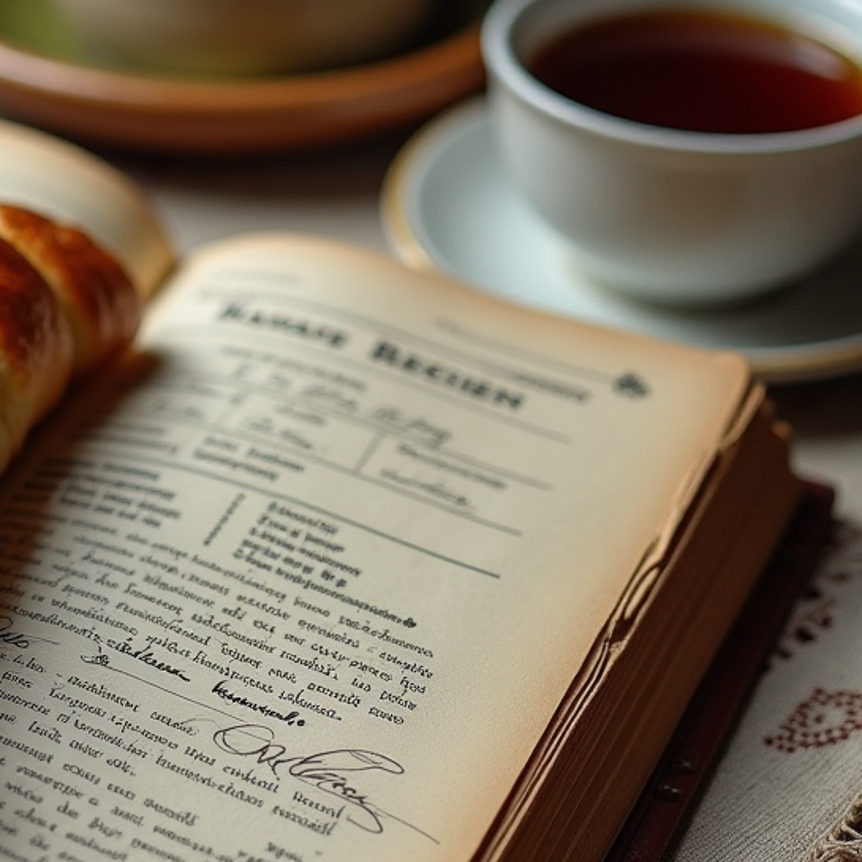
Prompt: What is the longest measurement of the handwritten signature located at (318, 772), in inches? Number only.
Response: 1.8

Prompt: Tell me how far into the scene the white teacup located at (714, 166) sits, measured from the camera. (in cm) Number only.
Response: 61.9

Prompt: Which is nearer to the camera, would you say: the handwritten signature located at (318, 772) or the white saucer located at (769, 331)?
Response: handwritten signature

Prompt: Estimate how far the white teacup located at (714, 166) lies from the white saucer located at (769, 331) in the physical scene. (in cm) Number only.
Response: 5.3

